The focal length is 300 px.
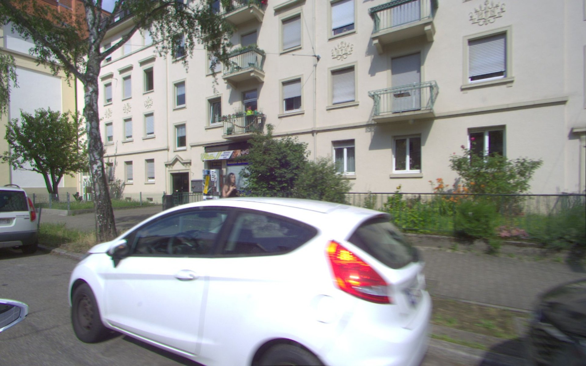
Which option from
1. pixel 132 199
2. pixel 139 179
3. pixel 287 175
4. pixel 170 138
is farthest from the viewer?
pixel 139 179

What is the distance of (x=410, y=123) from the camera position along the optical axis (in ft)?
40.7

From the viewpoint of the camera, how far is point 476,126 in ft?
36.6

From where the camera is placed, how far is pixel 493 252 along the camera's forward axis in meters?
5.90

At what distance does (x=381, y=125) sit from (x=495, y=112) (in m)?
4.11

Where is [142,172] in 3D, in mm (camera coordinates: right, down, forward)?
(-11522, -1202, 22811)

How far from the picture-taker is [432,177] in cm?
1199

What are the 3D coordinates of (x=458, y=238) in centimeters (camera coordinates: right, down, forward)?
(348, 101, 633)

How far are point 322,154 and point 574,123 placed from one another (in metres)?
9.15

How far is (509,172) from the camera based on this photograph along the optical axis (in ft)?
33.4

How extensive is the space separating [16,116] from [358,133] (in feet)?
91.6

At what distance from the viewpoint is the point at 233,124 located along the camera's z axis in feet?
58.1

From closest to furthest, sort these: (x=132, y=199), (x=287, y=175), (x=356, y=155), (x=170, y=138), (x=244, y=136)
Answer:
(x=287, y=175)
(x=356, y=155)
(x=244, y=136)
(x=132, y=199)
(x=170, y=138)

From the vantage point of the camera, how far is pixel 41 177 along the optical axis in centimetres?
2578

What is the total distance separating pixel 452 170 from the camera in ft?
37.9

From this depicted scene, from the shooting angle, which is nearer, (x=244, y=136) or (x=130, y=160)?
(x=244, y=136)

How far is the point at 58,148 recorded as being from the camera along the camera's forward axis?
20.0 meters

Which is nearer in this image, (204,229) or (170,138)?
(204,229)

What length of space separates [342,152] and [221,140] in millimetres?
7688

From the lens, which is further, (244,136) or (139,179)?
(139,179)

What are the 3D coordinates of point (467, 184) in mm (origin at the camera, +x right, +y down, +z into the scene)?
(6582, -143, 11353)

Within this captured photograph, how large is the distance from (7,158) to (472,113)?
28258mm

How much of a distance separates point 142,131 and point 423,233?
2210 cm
